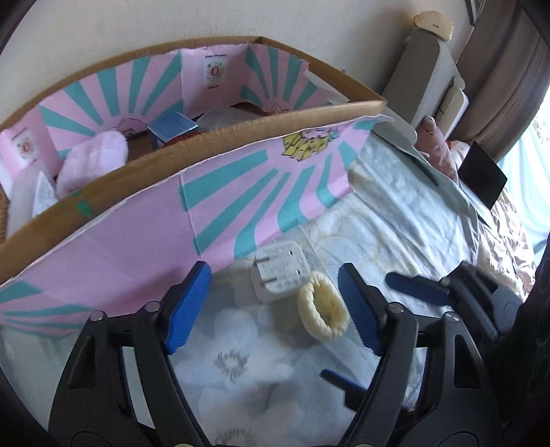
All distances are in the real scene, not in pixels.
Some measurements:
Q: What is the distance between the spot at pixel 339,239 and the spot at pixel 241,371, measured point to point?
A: 14.2 centimetres
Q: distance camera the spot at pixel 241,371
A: 11.2 centimetres
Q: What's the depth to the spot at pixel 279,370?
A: 11.8 centimetres
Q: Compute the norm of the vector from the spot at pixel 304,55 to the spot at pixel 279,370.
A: 26.7 centimetres
